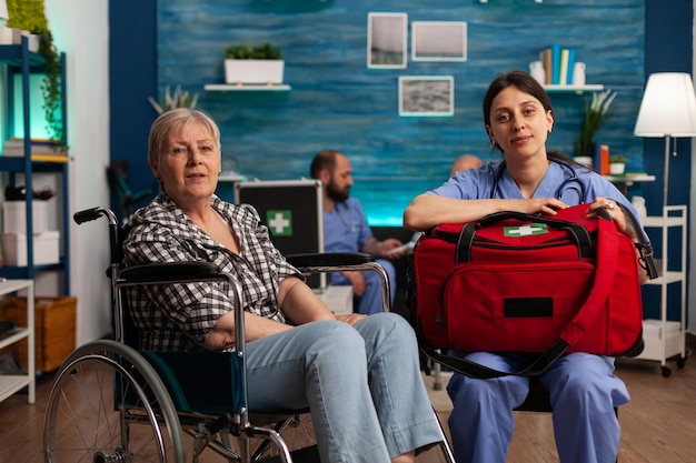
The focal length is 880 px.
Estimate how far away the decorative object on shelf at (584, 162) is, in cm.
524.2
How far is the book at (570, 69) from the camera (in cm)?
524.2
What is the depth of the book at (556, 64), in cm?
523.8
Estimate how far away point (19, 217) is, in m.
4.016
